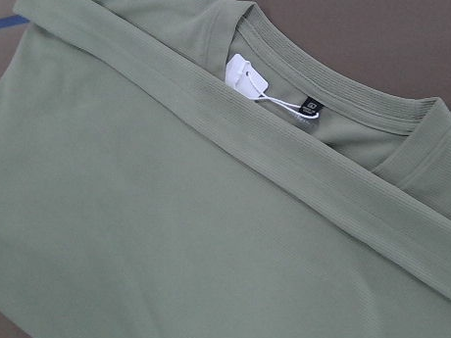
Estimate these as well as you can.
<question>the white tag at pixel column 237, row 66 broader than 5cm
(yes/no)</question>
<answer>no</answer>
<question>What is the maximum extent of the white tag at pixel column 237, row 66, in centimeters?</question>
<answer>3.8</answer>
